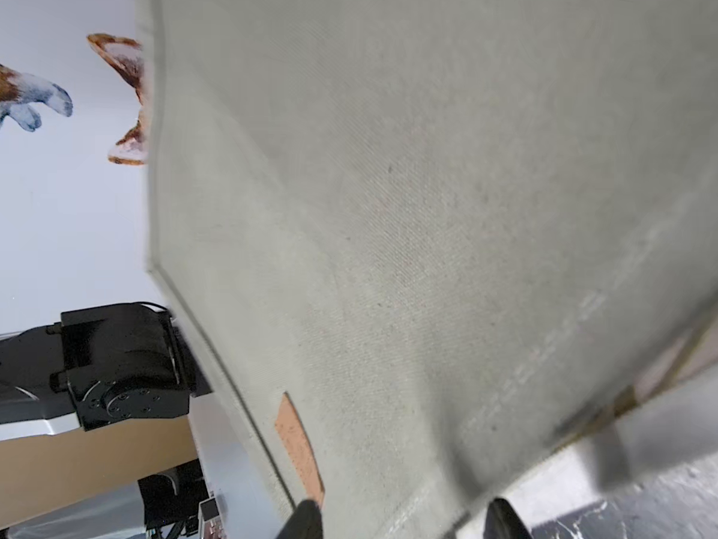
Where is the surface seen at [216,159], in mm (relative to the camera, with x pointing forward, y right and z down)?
(196, -64, -46)

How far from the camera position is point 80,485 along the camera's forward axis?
1146mm

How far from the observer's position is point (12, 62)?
1.536 feet

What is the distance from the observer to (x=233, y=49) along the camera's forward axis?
15.9 centimetres

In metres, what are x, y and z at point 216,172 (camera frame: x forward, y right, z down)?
(0.200, -0.065, -0.041)

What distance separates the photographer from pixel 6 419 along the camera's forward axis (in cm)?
30.4

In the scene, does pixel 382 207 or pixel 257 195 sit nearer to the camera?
pixel 382 207

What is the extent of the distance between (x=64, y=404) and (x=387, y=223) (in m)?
0.319

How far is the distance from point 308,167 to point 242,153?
4.9 cm

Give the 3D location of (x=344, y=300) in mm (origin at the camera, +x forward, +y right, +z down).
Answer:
(133, -4, 10)

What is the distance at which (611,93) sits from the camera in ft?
0.204

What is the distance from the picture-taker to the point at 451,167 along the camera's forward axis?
0.091 m

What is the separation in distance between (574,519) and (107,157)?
2.040 ft

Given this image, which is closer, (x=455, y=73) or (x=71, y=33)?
(x=455, y=73)

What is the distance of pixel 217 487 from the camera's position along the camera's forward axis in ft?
2.293

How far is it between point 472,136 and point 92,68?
550 mm

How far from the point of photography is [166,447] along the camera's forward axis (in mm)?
1188

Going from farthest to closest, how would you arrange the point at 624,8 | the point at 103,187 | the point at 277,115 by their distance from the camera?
the point at 103,187 → the point at 277,115 → the point at 624,8

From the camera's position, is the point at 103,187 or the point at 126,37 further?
the point at 103,187

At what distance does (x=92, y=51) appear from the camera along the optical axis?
1.598ft

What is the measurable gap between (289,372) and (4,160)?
52.5cm

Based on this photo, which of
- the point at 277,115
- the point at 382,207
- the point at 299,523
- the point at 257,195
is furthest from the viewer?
the point at 257,195

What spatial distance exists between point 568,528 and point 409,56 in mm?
150
